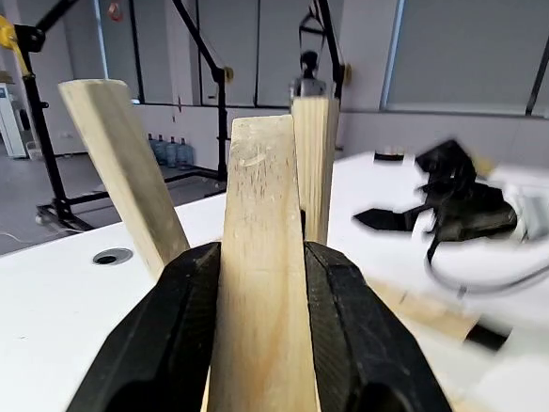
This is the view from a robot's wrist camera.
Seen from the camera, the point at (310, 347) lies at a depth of 3.0 inches.
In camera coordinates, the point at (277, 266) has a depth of 3.5 inches.
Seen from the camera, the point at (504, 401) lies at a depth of 8.8 inches.
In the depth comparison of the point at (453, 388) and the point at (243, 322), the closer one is the point at (243, 322).
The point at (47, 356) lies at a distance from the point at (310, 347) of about 12.0 inches.
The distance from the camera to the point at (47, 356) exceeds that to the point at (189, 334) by 7.6 inches.
